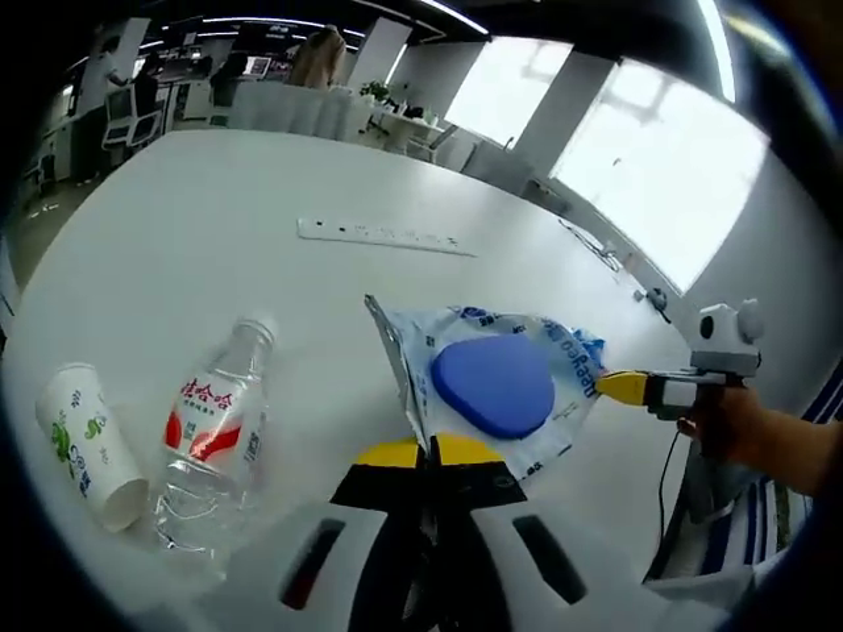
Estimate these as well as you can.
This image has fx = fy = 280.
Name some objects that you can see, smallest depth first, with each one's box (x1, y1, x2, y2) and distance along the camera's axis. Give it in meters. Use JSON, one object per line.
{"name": "blue plastic object", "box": [431, 334, 555, 438], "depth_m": 0.156}
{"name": "white power strip", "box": [298, 219, 476, 257], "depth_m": 0.329}
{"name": "white office chair", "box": [461, 141, 532, 196], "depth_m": 1.949}
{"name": "white office chair", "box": [407, 124, 458, 165], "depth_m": 2.421}
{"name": "green potted plant", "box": [360, 80, 390, 103], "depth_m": 2.473}

